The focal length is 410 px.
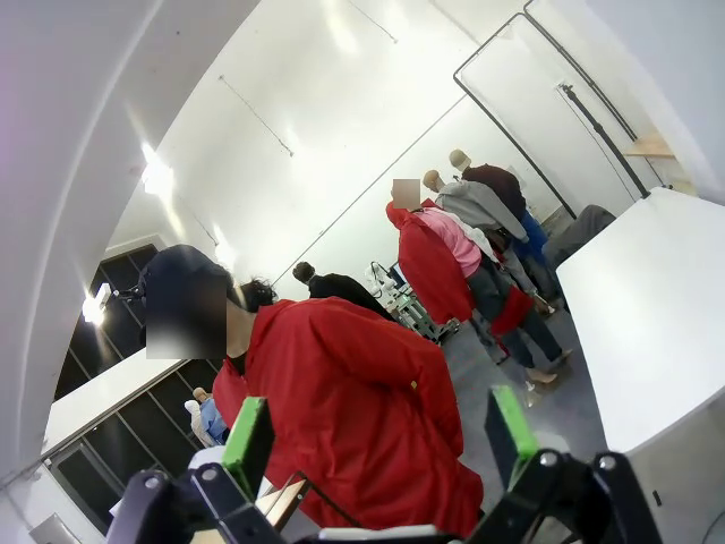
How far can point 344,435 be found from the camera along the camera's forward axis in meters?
0.760

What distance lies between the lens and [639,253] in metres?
1.074

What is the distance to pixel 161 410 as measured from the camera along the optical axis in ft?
20.717

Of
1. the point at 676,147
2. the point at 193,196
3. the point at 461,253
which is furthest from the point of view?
the point at 193,196

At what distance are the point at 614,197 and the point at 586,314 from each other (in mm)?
2789

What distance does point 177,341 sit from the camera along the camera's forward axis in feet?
2.460

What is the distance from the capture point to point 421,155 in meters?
5.442

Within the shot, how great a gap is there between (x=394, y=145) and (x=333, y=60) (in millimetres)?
1510

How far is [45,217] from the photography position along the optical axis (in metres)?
1.459

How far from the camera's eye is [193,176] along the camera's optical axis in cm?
619.7

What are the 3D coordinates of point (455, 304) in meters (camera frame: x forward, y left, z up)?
(2.417, -0.556, -0.122)

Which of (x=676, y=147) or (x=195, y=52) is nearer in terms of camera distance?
(x=676, y=147)

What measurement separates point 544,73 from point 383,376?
3.392m

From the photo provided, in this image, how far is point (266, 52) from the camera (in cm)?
522.5

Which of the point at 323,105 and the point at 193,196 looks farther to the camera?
the point at 193,196

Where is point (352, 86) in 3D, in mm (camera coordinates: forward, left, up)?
(5173, 153, 2725)

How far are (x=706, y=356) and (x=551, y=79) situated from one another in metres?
3.298

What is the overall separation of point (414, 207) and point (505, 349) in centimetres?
111.8

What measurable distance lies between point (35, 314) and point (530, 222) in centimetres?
389.6

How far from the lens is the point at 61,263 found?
6.028 feet

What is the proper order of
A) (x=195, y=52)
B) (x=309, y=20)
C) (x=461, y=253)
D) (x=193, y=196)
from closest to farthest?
(x=195, y=52), (x=461, y=253), (x=309, y=20), (x=193, y=196)

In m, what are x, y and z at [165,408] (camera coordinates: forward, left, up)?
(6.389, 3.502, -2.200)
